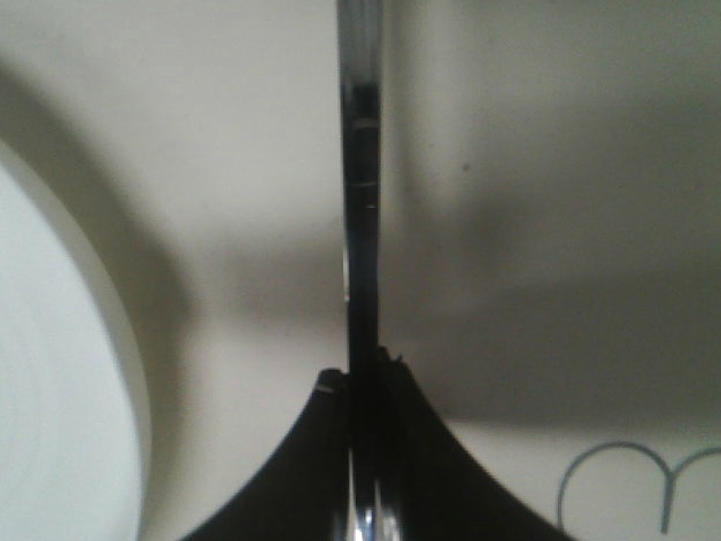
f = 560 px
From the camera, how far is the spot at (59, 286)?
133 millimetres
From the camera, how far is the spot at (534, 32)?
115 millimetres
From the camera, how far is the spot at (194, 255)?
138 millimetres
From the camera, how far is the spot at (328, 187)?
130 millimetres
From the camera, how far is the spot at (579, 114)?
118 millimetres
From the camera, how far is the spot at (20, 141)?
136 millimetres
